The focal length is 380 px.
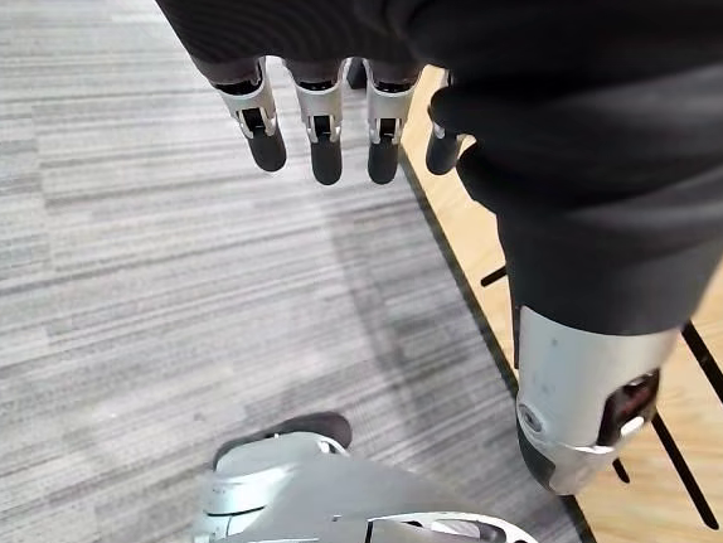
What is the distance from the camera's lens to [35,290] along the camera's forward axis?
538mm

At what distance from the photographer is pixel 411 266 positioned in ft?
2.392

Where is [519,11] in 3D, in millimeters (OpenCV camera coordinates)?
(20, -33, 48)

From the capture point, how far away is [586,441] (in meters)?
0.090

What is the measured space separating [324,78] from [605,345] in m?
0.114

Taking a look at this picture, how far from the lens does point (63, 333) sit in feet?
1.730

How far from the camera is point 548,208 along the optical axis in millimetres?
61

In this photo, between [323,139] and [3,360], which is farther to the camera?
[3,360]

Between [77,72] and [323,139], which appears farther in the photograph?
[77,72]

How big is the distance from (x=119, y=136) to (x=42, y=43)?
0.250 metres

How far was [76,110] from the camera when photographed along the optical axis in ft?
2.182

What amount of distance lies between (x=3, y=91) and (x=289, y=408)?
2.343 feet

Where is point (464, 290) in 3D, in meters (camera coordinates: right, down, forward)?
(0.200, 0.037, 0.738)

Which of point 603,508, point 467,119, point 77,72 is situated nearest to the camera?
point 467,119

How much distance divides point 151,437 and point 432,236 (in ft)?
1.902

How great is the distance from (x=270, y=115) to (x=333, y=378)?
51.4 centimetres

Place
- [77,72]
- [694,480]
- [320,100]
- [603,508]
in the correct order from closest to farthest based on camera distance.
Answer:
[320,100] < [694,480] < [603,508] < [77,72]

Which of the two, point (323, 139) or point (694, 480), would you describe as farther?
point (694, 480)

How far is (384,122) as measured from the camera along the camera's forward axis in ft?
0.511

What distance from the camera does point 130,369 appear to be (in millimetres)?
532

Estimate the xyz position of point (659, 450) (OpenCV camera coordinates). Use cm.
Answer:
(34.3, 20.6, 43.5)

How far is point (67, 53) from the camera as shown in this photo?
706mm

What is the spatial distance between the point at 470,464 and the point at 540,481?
1.859 feet
